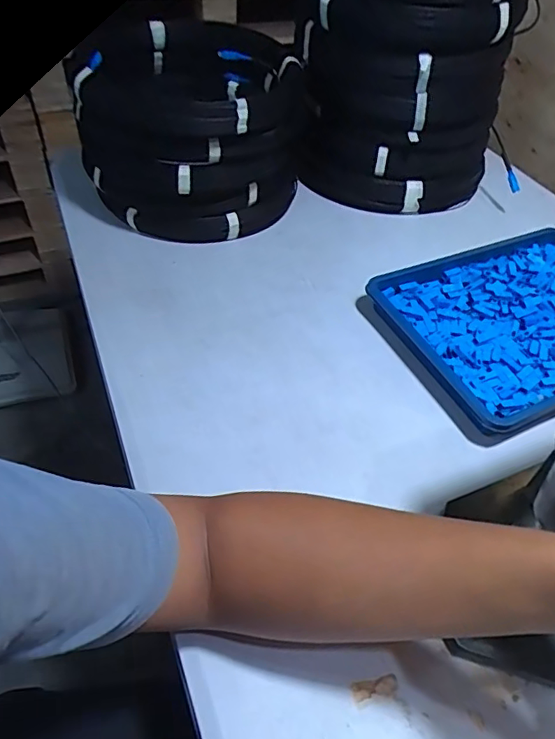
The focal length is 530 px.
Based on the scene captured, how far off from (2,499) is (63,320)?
140.6cm

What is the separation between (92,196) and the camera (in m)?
0.712

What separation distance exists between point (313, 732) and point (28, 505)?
0.807 ft

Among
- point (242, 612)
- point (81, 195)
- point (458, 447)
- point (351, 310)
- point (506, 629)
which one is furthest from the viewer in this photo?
point (81, 195)

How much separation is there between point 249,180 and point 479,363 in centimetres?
35.1

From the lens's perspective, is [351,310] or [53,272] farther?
[53,272]

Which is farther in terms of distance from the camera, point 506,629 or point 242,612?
point 242,612

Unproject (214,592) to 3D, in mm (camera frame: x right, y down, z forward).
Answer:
(-39, 139, 329)

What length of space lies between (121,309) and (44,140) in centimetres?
93.3

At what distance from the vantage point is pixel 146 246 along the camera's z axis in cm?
69.9

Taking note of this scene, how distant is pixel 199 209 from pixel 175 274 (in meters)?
0.089

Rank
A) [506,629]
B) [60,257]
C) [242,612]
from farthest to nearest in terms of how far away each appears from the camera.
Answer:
[60,257] > [242,612] > [506,629]

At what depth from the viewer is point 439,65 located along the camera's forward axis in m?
0.641

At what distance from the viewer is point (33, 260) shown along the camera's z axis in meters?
1.564

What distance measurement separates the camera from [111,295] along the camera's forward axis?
25.23 inches

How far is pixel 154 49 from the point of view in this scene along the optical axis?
707 mm

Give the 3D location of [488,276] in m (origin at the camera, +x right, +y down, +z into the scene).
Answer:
(0.264, -0.117, 0.662)

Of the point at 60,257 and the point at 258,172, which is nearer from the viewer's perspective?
the point at 258,172

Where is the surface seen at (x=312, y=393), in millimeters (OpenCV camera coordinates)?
(37, 25, 552)

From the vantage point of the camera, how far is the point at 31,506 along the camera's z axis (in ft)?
0.858

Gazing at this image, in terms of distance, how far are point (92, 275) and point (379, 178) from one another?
420mm

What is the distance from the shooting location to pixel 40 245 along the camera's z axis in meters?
1.520

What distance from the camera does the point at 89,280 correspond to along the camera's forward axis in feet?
2.165
